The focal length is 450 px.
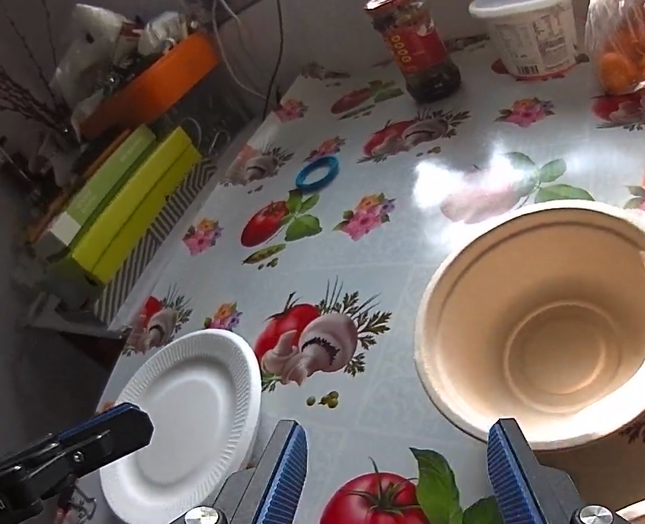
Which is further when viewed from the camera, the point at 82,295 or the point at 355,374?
the point at 82,295

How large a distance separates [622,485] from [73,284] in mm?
750

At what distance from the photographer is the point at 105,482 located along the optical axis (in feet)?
1.012

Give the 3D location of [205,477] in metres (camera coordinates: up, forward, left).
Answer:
(-0.143, 0.275, 0.085)

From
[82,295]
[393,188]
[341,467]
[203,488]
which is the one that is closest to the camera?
[341,467]

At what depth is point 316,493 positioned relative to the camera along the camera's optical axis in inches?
9.36

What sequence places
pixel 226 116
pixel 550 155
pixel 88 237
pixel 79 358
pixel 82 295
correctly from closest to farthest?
pixel 550 155 → pixel 88 237 → pixel 82 295 → pixel 226 116 → pixel 79 358

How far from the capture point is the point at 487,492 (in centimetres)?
18.5

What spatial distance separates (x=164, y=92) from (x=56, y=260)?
1.031 ft

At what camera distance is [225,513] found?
0.077 m

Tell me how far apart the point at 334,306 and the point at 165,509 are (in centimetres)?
19.9

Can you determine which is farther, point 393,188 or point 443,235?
point 393,188

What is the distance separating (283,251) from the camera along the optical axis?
0.433 meters

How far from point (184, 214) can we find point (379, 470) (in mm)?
568

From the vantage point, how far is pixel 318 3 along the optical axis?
0.624m

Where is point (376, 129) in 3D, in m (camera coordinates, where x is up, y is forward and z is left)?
(0.157, 0.511, -0.059)

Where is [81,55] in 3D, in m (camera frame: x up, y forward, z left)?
(0.389, 0.684, 0.459)

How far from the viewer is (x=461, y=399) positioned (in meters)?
0.186

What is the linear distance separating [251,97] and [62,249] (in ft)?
1.429

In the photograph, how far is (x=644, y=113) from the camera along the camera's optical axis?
294mm

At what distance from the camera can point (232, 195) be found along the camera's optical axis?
58.7cm

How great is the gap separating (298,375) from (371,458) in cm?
9.4

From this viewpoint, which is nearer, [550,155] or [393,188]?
[550,155]
